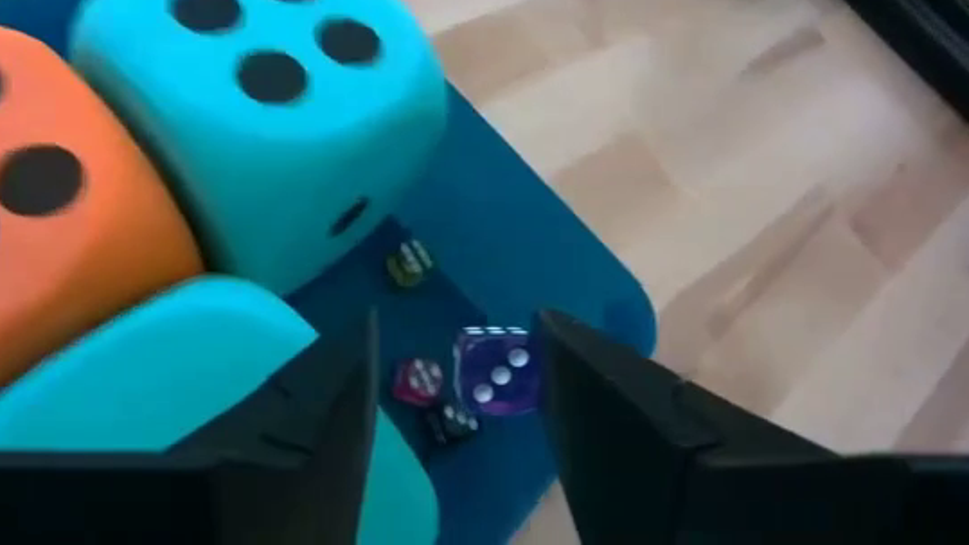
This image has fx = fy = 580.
Sideways and up-down adjustment to point the claw at the foam dice located at [250, 49]?
Answer: 4.8 centimetres to the left / 4.8 centimetres up
What lateral offset do the fingertips have to make up to be aligned with the blue tray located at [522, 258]?
Answer: 2.7 centimetres to the right
whats the distance gripper tips -> the small black die
Answer: 9.5 centimetres
how far forward must the claw go to be level with the blue tray
Answer: 7.8 centimetres
